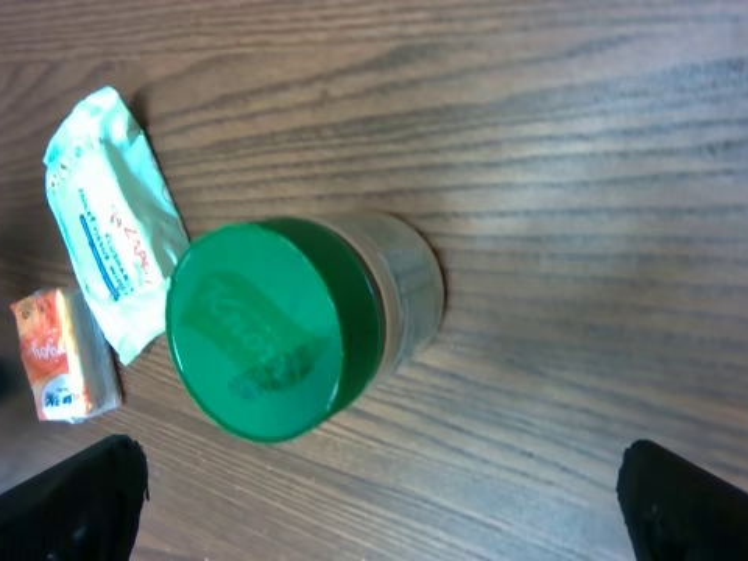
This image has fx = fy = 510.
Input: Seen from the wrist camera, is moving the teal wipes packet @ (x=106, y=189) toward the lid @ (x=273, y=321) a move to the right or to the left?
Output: right
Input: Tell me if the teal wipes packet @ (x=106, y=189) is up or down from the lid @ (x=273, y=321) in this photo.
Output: up
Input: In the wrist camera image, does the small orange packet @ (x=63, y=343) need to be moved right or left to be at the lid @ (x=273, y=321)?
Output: right
